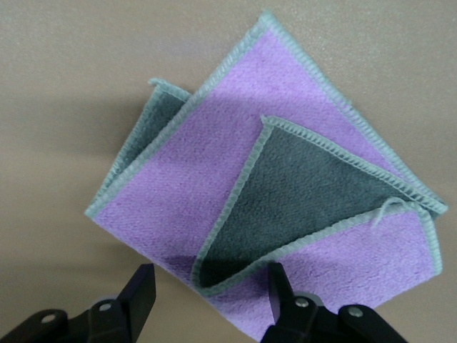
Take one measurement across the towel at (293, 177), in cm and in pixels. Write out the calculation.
Real size ≈ 13.9 cm
Endpoints: (182, 280), (360, 116)
Size in pixels = √((360 − 182)² + (280 − 116)²) = 242 px
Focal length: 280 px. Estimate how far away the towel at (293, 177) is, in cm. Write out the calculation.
Distance from the camera = focal length × real size ÷ size in pixels = 280 × 13.9 ÷ 242 = 16.1 cm
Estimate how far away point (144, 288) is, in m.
0.138
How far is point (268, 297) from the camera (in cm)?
16.1
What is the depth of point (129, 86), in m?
0.144
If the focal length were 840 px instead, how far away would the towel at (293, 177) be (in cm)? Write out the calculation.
Distance from the camera = focal length × real size ÷ size in pixels = 840 × 13.9 ÷ 242 = 48.2 cm
